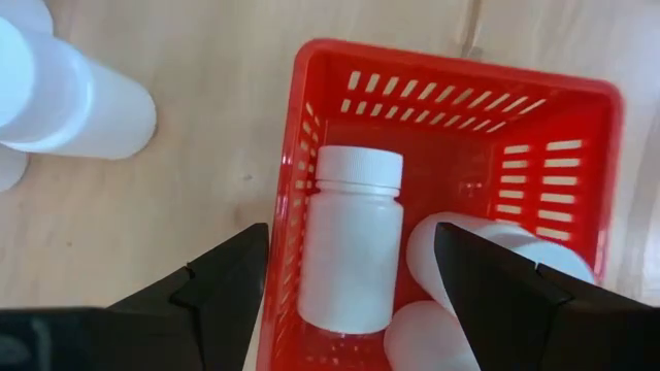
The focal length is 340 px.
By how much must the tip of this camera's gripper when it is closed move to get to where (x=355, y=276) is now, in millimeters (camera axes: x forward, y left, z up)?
(17, 0, -17)

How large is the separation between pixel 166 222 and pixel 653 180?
0.253m

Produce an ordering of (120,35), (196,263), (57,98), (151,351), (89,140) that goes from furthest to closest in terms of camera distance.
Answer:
(120,35) > (89,140) > (57,98) > (196,263) > (151,351)

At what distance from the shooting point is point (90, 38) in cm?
15.9

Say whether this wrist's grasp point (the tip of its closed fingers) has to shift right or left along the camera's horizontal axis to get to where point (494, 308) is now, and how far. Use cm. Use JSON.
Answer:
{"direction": "right", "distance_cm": 2.8}

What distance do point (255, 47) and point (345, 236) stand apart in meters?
0.103

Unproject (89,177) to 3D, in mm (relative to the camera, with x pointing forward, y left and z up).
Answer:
(160, 115, 2)

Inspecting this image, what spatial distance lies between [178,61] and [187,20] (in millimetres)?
20

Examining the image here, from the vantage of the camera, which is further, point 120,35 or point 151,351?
point 120,35

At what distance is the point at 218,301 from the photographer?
0.216 feet

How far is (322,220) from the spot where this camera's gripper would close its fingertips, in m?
0.024

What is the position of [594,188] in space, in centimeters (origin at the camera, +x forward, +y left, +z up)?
(11.9, -9.5, -0.2)

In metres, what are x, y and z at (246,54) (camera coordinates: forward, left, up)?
(0.164, 0.040, 0.063)

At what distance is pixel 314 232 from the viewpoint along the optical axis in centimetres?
13.1

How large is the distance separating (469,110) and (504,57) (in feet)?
0.185

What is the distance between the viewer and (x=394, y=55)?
0.108 m

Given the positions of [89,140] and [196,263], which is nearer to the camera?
[196,263]

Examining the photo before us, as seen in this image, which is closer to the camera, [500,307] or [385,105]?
[500,307]

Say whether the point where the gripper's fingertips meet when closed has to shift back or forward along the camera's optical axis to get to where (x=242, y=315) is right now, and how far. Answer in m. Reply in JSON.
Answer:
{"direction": "back", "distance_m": 0.028}

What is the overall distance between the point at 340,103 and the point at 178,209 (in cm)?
9.3

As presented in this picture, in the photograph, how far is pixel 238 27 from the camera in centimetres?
16.3

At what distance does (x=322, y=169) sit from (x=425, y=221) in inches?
2.52

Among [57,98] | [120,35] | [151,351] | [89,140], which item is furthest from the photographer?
[120,35]

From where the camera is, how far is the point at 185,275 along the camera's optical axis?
0.225 ft

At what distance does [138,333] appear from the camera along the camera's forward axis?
42 millimetres

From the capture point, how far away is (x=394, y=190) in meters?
0.132

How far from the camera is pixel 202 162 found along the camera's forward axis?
163mm
